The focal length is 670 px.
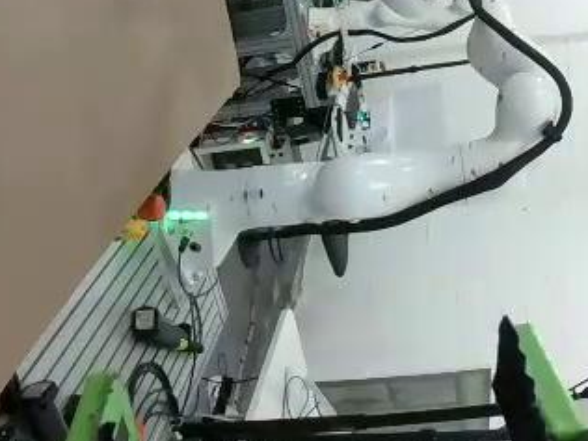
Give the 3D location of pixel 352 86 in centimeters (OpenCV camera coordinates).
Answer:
(30.6, -69.4, 344.3)

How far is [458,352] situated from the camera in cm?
379.5

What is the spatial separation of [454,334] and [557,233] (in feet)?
3.865

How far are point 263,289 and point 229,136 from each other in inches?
47.22

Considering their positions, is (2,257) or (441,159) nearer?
(2,257)

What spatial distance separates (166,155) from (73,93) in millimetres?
247

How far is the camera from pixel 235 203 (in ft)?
3.866

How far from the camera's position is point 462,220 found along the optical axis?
488.6cm

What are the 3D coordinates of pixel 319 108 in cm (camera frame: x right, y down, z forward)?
(12.0, -52.6, 314.9)

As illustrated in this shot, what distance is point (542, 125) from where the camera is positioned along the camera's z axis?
1.035 m

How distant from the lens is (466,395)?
3.962 ft

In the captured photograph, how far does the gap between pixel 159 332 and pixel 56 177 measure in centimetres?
49.9

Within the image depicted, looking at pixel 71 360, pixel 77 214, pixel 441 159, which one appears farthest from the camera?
pixel 441 159

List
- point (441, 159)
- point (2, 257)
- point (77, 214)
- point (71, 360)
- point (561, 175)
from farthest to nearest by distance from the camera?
point (561, 175) → point (441, 159) → point (71, 360) → point (77, 214) → point (2, 257)

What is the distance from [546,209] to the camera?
4751 millimetres

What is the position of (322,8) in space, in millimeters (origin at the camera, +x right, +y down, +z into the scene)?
(131, -944, 2904)

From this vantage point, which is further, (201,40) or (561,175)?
(561,175)

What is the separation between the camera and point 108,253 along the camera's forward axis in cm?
101.2

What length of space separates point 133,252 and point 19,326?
1.713 ft

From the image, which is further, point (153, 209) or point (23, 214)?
point (153, 209)

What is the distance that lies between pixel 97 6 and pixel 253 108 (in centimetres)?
255.8

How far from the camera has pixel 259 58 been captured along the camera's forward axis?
10.505 feet

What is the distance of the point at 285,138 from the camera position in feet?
11.339
